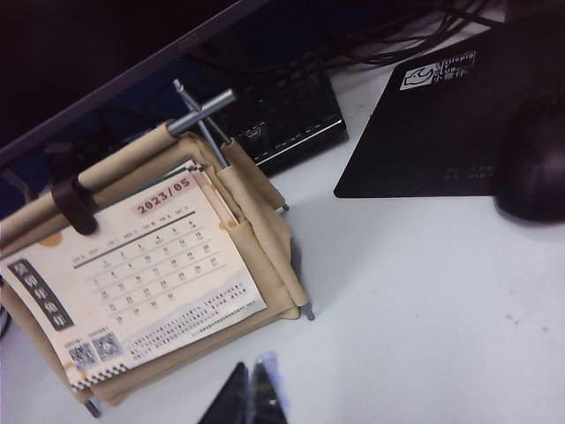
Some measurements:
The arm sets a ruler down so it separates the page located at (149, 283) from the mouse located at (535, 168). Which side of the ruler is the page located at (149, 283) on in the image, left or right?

left

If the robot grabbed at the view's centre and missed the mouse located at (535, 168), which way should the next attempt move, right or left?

right

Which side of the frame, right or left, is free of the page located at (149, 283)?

right

